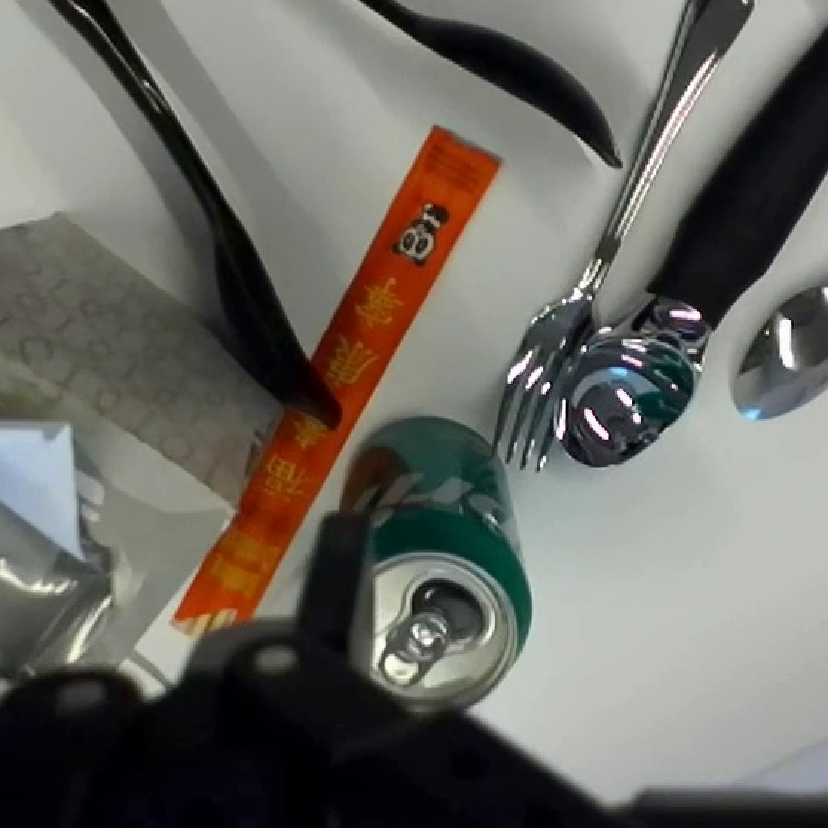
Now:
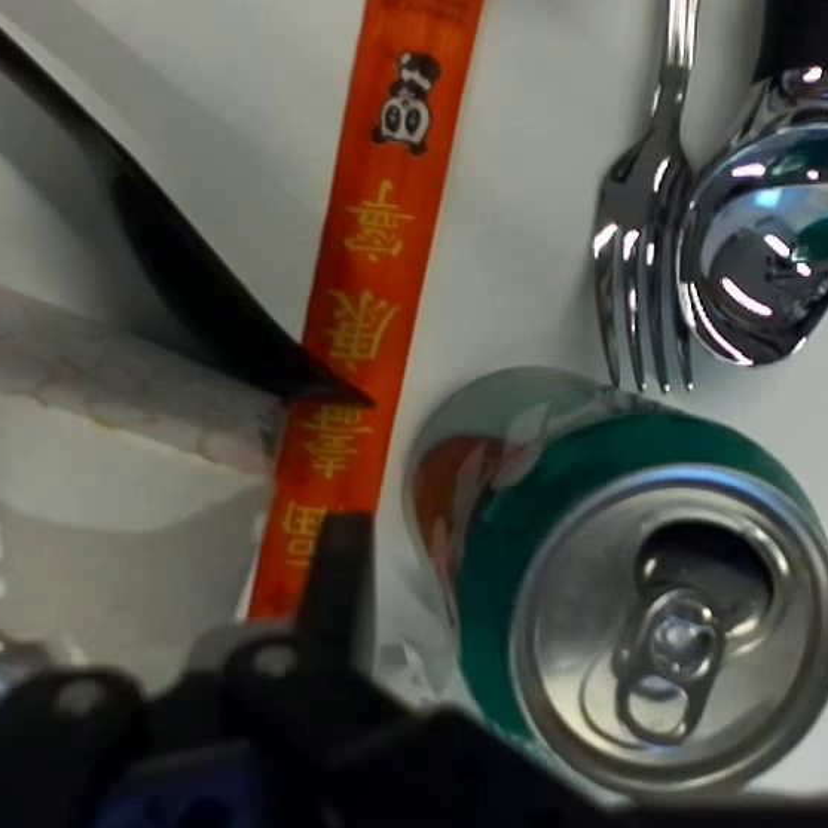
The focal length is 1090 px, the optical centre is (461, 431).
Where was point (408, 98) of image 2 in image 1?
[422, 231]
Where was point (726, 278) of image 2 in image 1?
[587, 409]
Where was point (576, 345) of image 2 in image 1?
[483, 413]
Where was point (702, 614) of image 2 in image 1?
[440, 628]
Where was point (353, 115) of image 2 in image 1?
[384, 231]
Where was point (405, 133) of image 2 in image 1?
[414, 251]
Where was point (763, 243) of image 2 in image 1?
[615, 395]
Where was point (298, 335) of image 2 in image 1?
[309, 356]
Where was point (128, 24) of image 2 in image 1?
[259, 129]
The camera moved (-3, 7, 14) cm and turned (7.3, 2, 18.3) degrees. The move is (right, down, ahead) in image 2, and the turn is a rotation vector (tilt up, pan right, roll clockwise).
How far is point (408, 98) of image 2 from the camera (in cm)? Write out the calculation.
In image 1: (422, 231)
Lens distortion: small
Without the rotation = (422, 231) rotated by (-7.3, -2, -18.3) degrees = (347, 397)
Parallax in y = 397 - 98 = 299 px
Pixels from centre = 397 - 431 = -34 px
Depth = (focal length × move down - pixels from centre × move ahead) / parallax = (1090 × 7 - (-34) × 14) / 299 = (7630 - (-476)) / 299 = 8106 / 299 = 27.1 cm
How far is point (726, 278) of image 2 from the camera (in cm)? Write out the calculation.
In image 1: (587, 409)
Lens distortion: small
Without the rotation = (587, 409) rotated by (-7.3, -2, -18.3) degrees = (558, 513)
Parallax in y = 513 - 278 = 235 px
Pixels from centre = 513 - 431 = 82 px
Depth = (focal length × move down - pixels from centre × move ahead) / parallax = (1090 × 7 - 82 × 14) / 235 = (7630 - 1148) / 235 = 6482 / 235 = 27.6 cm
